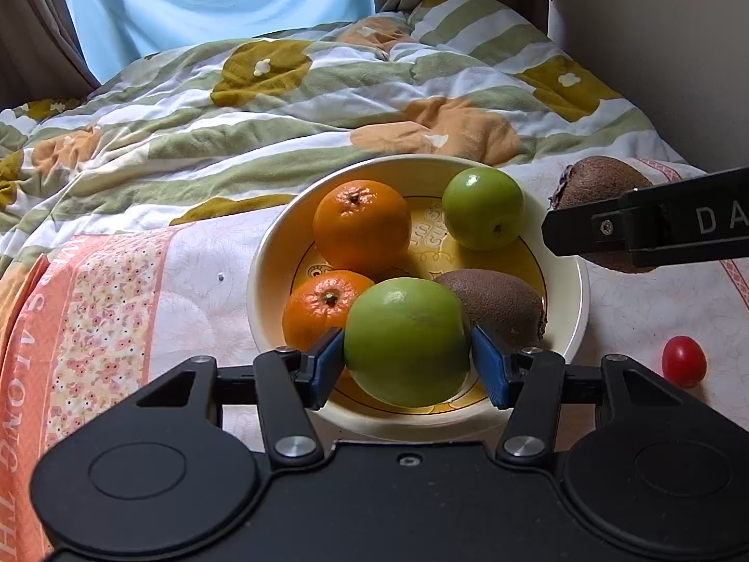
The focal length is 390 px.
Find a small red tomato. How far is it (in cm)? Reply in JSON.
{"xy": [682, 356], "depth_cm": 18.8}
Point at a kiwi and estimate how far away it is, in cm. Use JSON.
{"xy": [500, 302], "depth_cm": 19.3}
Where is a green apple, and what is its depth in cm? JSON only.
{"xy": [405, 340], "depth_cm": 12.5}
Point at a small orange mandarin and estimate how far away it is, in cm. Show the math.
Position in the image: (362, 220)
Endpoints: (314, 215), (410, 237)
Apparent span = sqrt((410 - 314)^2 + (237 - 215)^2) = 98 px
True span ≈ 5.9 cm
Depth = focal length * true span / apparent span = 390 * 5.9 / 98 = 23.5 cm
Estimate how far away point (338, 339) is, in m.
0.132
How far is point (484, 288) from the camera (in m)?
0.198
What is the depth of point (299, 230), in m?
0.258
